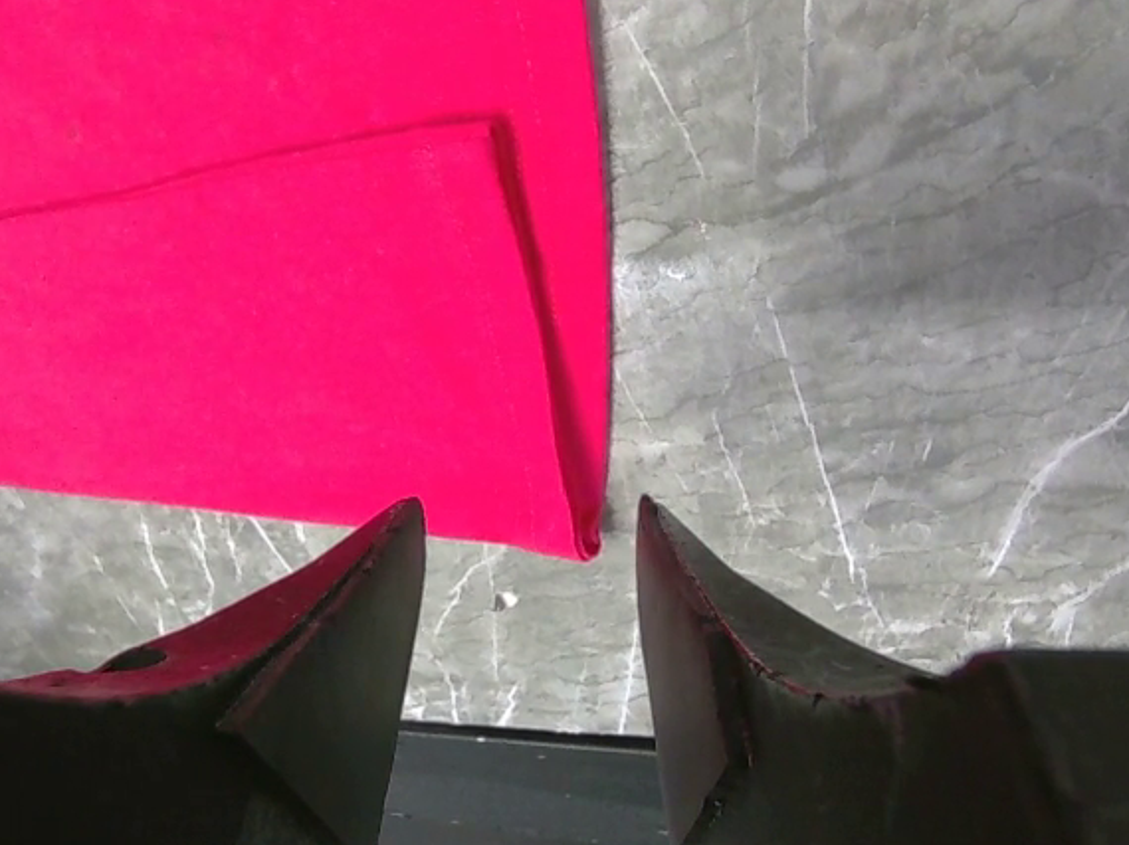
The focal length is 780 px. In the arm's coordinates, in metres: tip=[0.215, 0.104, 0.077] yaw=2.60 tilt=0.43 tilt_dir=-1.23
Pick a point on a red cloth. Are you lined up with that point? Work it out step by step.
Red cloth: pixel (254, 212)
Where the gripper would land: (624, 350)
Gap right in the picture ≈ -0.103 m
Gap up in the picture ≈ 0.026 m
Picture right, in the arm's axes = (cos(yaw), sin(yaw)) = (cos(2.60), sin(2.60)) = (-0.857, 0.516)
Picture up, in the arm's axes = (-sin(yaw), cos(yaw)) = (-0.516, -0.857)
Move = gap right * picture right + gap up * picture up = -0.103 * (-0.857, 0.516) + 0.026 * (-0.516, -0.857) = (0.075, -0.075) m
New position = tip + move = (0.215, 0.104) + (0.075, -0.075) = (0.290, 0.029) m
Distance to move = sqrt(0.075^2 + (-0.075)^2) = 0.106 m
Lined up (within 0.02 m)? 0.106 >= 0.02, so no
